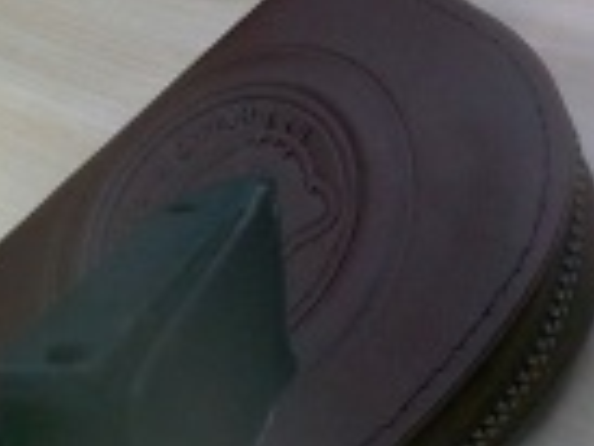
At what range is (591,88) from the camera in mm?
166

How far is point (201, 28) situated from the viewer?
228 millimetres

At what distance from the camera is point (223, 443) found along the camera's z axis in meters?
0.089

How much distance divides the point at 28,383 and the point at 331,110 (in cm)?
8.8

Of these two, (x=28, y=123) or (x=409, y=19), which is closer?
(x=409, y=19)

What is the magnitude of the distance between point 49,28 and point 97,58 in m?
0.023

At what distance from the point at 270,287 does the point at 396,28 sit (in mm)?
66

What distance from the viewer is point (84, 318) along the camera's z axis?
0.256 ft

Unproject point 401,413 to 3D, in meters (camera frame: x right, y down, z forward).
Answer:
(0.014, 0.025, 0.125)

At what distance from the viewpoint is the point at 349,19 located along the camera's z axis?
157mm

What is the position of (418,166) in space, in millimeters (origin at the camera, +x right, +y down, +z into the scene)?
(18, -8, 139)

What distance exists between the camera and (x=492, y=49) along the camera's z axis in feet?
0.463

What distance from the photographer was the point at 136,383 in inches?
2.87

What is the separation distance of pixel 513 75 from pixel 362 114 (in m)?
0.025

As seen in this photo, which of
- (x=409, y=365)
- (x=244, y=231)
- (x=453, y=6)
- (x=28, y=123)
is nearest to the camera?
(x=244, y=231)

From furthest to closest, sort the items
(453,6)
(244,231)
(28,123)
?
(28,123)
(453,6)
(244,231)

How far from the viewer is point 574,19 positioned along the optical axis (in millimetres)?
176

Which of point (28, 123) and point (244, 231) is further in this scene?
point (28, 123)

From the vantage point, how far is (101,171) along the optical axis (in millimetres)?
173

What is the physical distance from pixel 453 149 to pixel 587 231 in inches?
0.95

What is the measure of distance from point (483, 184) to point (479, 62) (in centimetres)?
2.1

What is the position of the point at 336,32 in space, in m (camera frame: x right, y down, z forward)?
(0.007, -0.031, 0.157)
